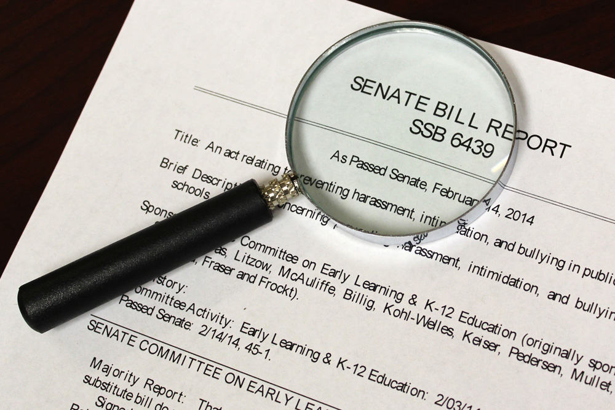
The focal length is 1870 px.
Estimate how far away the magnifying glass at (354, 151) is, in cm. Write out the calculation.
Endpoints: (18, 288), (511, 172)
Actual span ≈ 14.6 cm
Span in pixels = sqrt((511 - 18)^2 + (288 - 172)^2) = 506 px
Depth = focal length * actual span / span in pixels = 1870 * 14.6 / 506 = 54.0 cm
